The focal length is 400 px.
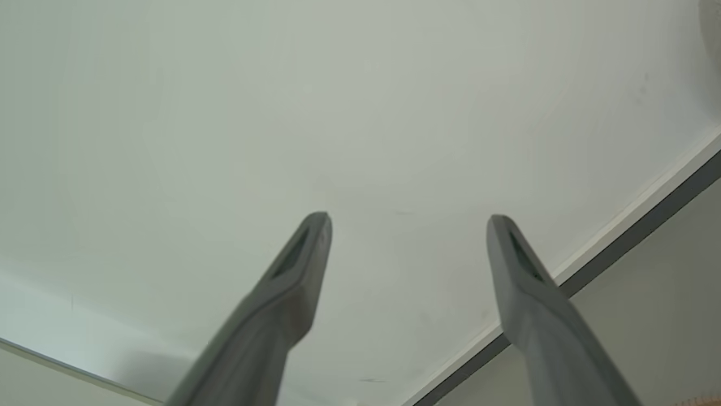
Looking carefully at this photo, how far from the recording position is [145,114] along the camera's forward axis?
0.631m

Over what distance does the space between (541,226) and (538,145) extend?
0.510 feet

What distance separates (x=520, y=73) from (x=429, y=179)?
0.206 m

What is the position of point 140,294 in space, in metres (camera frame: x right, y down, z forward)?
(-0.459, 0.191, 0.891)

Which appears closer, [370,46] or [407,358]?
[370,46]

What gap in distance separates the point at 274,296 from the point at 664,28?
1.917 feet

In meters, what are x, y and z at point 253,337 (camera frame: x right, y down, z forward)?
(-0.019, 0.024, 0.074)

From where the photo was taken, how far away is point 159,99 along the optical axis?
61.2 cm

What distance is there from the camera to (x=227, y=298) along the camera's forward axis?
857mm

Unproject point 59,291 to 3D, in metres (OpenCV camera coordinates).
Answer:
(-0.643, 0.190, 0.919)

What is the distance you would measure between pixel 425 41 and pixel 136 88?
1.365 ft

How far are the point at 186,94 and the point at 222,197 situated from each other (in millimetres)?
179

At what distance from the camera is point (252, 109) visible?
599mm

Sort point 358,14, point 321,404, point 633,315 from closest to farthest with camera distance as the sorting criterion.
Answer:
point 358,14 < point 633,315 < point 321,404

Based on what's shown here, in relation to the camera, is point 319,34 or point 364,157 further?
point 364,157

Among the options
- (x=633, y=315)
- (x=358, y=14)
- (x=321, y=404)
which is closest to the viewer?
(x=358, y=14)

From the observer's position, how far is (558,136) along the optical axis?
546 millimetres

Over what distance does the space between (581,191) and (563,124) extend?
12.5 centimetres

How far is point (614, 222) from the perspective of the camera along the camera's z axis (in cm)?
61.3

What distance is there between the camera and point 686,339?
48.4 centimetres

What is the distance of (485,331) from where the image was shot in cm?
81.1

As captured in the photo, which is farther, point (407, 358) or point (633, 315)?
point (407, 358)

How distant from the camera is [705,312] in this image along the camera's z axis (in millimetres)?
474
